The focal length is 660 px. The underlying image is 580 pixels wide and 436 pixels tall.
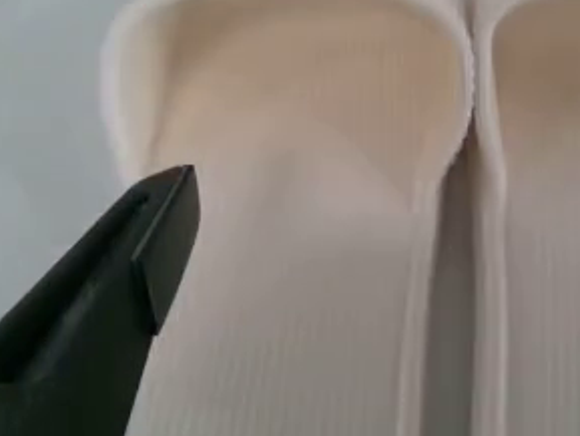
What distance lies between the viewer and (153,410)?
19.3cm

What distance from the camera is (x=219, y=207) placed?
0.236 meters

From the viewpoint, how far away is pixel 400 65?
0.856 feet

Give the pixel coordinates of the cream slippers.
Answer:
[304,99]

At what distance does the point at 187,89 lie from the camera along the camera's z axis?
0.275 m

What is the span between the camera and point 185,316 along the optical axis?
21.1 centimetres

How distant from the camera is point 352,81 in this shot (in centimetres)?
26.5

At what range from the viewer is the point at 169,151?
258 mm

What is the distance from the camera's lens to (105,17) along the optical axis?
0.320 m
